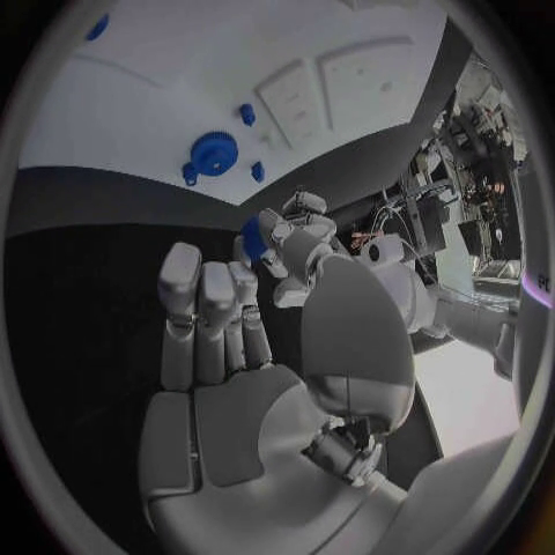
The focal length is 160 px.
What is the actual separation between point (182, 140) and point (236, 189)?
0.504 feet

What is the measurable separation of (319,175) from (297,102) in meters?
0.23

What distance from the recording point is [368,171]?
0.36 meters

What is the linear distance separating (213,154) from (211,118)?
0.04 meters

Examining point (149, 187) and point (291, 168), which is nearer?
point (149, 187)

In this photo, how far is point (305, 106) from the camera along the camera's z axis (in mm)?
140

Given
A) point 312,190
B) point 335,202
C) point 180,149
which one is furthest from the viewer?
point 335,202

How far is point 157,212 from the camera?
0.809ft

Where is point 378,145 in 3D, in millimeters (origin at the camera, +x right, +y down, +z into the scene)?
(223, -222, 239)

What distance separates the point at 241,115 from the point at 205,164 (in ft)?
0.23

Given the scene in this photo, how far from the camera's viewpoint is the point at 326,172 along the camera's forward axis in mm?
332

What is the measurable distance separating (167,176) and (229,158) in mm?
94

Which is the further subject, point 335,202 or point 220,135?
point 335,202

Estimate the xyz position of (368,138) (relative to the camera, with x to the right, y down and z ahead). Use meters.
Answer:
(0.180, -0.209, 0.218)

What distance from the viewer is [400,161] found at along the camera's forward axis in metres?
0.31

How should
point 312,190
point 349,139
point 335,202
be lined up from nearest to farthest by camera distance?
point 349,139 < point 312,190 < point 335,202

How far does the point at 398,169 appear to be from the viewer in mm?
357

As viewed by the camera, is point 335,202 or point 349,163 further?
point 335,202

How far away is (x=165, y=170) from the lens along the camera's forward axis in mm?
164

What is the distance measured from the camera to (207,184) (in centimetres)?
23.8

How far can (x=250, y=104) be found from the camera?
0.13 meters

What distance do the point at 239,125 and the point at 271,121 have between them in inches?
1.53

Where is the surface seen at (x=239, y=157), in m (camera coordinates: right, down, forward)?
(-0.049, -0.142, 0.205)
